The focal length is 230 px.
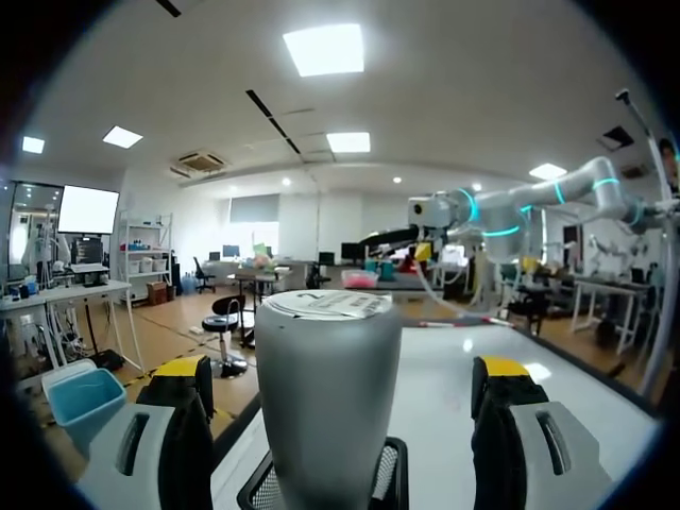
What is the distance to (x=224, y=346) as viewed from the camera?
1567 mm

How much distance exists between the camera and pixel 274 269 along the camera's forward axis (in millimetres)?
2256

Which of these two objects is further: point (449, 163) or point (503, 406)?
point (449, 163)

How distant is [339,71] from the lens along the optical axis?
1.467 metres

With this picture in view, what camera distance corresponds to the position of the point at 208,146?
8.778ft

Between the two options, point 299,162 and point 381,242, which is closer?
point 381,242

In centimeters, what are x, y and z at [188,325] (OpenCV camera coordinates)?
(-204.2, 81.9, 233.5)

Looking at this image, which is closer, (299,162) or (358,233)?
(299,162)

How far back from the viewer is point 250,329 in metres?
2.240

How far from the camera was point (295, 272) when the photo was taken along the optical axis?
4.792m

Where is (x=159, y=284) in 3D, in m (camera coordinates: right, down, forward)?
(-3.357, 0.387, 3.043)

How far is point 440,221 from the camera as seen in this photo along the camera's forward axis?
433mm

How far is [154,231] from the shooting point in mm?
3366

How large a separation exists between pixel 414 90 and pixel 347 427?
101.38 inches

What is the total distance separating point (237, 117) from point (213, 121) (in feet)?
1.155

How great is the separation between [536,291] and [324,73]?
286.9cm

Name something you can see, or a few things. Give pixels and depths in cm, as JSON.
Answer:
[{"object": "probe", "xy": [330, 394], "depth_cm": 5.1}]

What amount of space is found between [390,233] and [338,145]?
3070 millimetres
